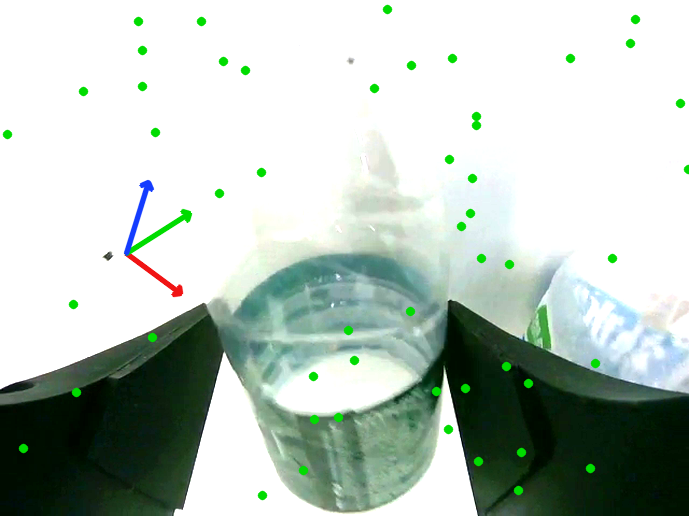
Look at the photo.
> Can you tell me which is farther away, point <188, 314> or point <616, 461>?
Point <188, 314>.
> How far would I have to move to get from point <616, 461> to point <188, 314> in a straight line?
Approximately 11.2 centimeters.
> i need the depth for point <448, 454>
Approximately 22.2 centimeters.
